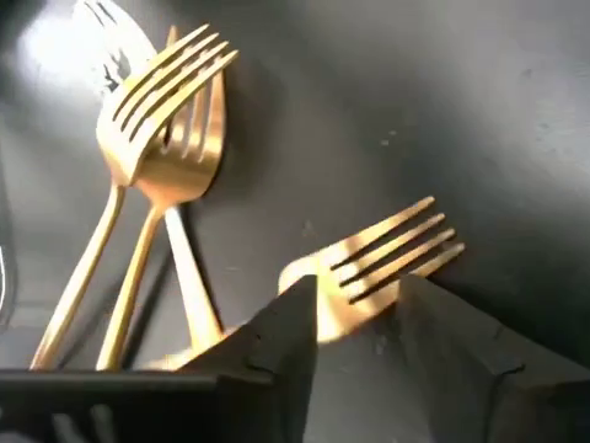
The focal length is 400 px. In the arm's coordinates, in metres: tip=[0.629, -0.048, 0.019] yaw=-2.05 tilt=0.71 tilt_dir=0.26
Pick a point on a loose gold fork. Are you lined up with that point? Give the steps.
Loose gold fork: at (387, 252)
Going straight down, the gripper lands at: (372, 290)
Gap right in the picture ≈ 0.005 m
Gap up in the picture ≈ 0.010 m
Picture right, in the arm's axes = (cos(yaw), sin(yaw)) = (cos(-2.05), sin(-2.05)) = (-0.461, -0.887)
Picture up, in the arm's axes = (-sin(yaw), cos(yaw)) = (0.887, -0.461)
Move = gap right × picture right + gap up × picture up = 0.005 × (-0.461, -0.887) + 0.010 × (0.887, -0.461) = (0.007, -0.009) m
Target = tip + move = (0.629, -0.048) + (0.007, -0.009) = (0.636, -0.057) m
Distance to move = √(0.007² + (-0.009)²) = 0.011 m
Lined up (within 0.02 m)? 0.011 < 0.02, so yes
